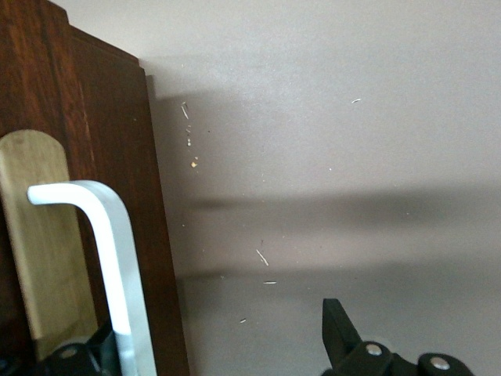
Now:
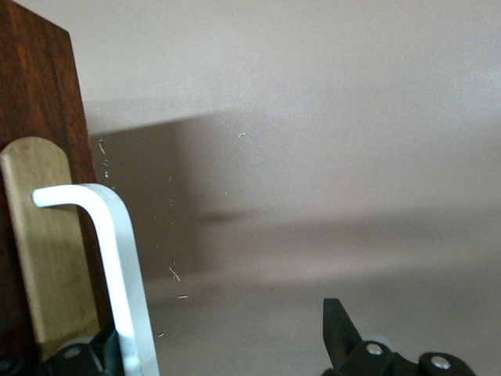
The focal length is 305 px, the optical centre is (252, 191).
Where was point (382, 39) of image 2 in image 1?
out of view
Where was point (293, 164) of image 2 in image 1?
[418, 138]
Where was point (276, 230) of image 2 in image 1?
[389, 215]
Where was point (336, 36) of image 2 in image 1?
out of view
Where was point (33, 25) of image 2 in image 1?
moved
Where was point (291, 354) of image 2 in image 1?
hidden
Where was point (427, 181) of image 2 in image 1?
out of view
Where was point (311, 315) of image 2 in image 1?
[420, 312]
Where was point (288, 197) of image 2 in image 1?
[407, 177]
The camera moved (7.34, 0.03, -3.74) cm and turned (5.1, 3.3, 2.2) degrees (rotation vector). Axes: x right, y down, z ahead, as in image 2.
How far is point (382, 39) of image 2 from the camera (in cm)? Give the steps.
Match in image 1: out of view, so can't triangulate
Depth ≈ 25.3 cm
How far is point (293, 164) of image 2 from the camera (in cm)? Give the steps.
Match in image 1: (418, 138)
Lens distortion: small
Without the rotation = (418, 138) rotated by (-5.1, -3.3, -2.2) degrees = (393, 161)
Shift in x = 393 - 293 = 100 px
Pixels from centre = 393 - 252 = 141 px
Depth = (focal length * move right - pixels from centre * move ahead) / shift = (305 * 7.34 - 141 * (-3.74)) / 100 = (2238.7 - (-527.34)) / 100 = 2766.04 / 100 = 27.7 cm
